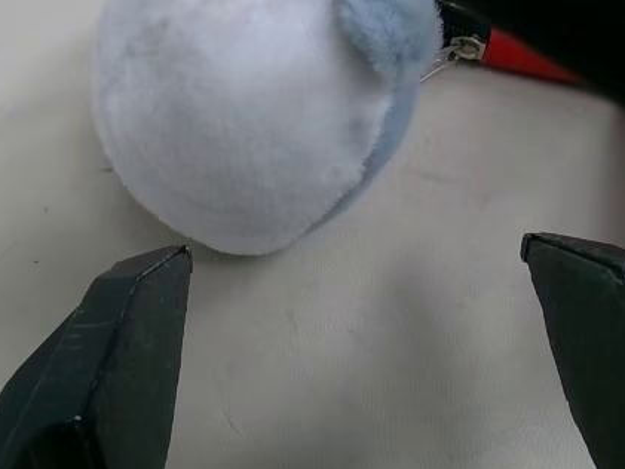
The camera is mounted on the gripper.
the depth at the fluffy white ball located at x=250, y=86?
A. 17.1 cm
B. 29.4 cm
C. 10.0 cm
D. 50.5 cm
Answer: C
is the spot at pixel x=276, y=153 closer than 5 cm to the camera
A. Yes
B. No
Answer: B
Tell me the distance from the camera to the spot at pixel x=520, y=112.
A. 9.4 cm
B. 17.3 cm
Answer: B
